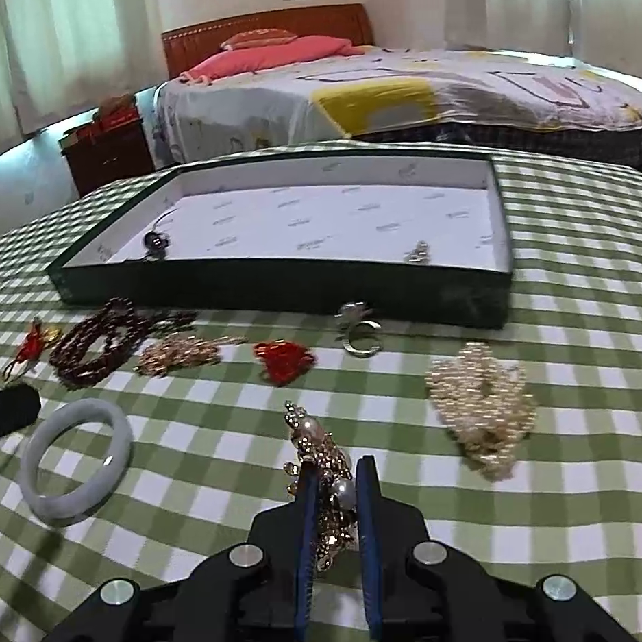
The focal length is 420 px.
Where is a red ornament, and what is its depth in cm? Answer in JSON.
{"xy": [286, 359], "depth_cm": 19.6}
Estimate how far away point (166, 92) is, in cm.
162.8
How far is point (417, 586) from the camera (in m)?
0.069
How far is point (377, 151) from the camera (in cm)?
34.6
